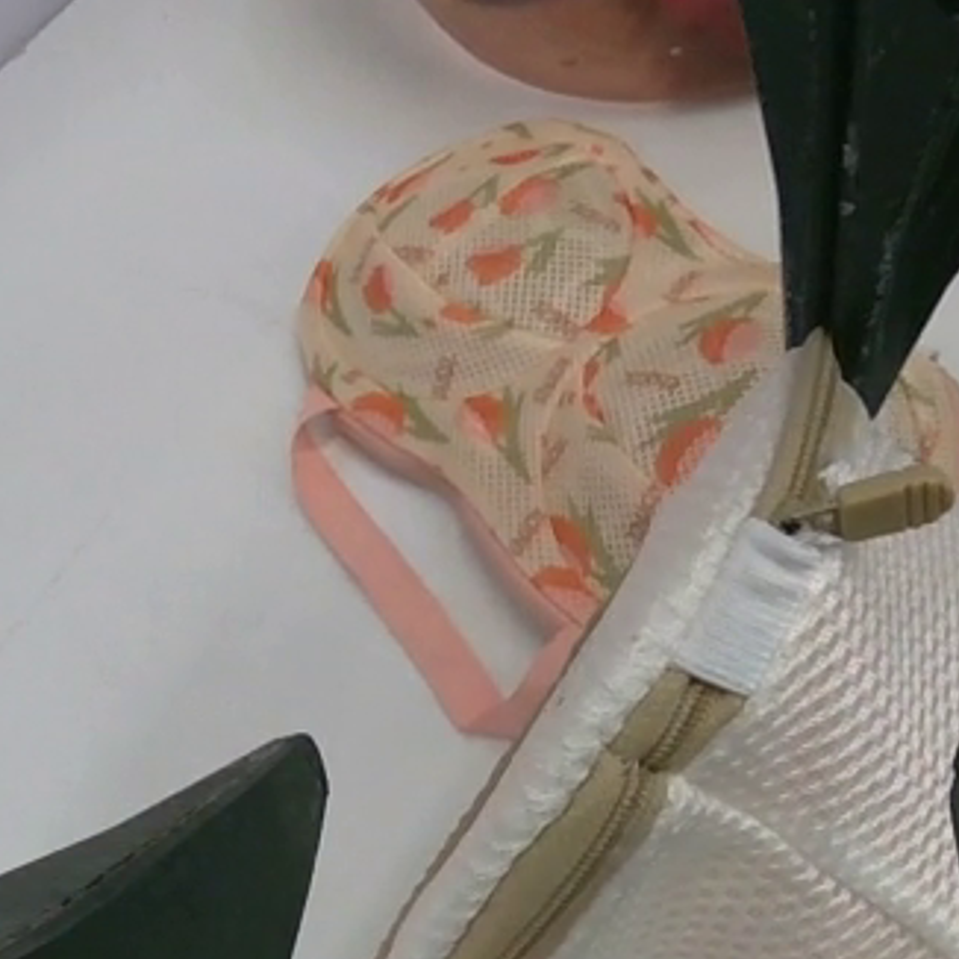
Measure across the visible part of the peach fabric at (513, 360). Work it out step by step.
Real span ~ 21.6 cm
Edge pixels: (360, 582), (646, 169)
Apparent span = sqrt((646 - 360)**2 + (582 - 169)**2) = 502 px
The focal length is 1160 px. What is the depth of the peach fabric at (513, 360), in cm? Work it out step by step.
Distance from the camera = focal length * real span / apparent span = 1160 * 21.6 / 502 = 49.9 cm
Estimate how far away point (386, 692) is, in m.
0.43
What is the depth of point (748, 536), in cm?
16.7
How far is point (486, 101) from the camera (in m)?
0.58
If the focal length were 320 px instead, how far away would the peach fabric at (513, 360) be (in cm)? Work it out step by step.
Distance from the camera = focal length * real span / apparent span = 320 * 21.6 / 502 = 13.8 cm
